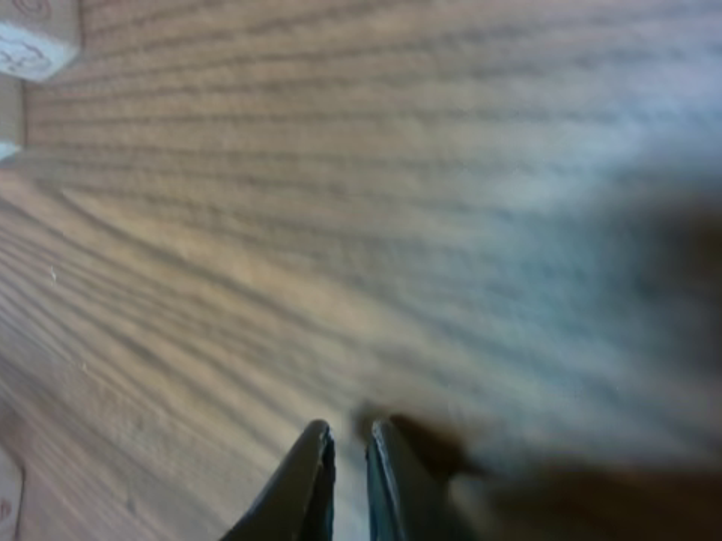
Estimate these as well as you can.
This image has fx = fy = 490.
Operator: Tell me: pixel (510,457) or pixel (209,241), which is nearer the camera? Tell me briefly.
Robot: It's pixel (510,457).
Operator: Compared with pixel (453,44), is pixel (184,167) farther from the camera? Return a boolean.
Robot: true
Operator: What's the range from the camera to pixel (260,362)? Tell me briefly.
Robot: I'd estimate 11.9 centimeters.
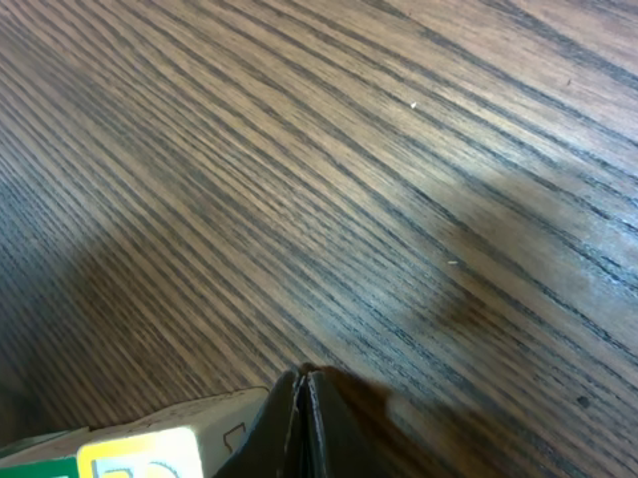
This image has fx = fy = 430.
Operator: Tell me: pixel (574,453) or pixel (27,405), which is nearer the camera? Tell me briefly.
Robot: It's pixel (574,453).
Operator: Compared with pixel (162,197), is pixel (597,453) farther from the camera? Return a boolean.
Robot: false
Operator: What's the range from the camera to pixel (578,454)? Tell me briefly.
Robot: I'd estimate 8.2 centimeters.
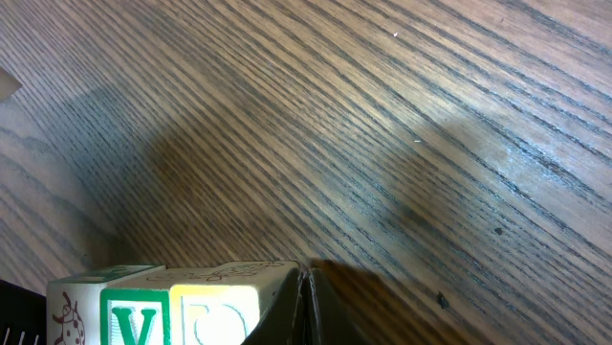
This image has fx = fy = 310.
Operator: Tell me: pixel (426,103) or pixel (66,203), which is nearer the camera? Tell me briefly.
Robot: It's pixel (426,103).
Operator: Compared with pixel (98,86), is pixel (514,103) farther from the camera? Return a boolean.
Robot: false
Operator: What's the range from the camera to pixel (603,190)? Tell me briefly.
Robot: I'd estimate 8.0 centimeters.
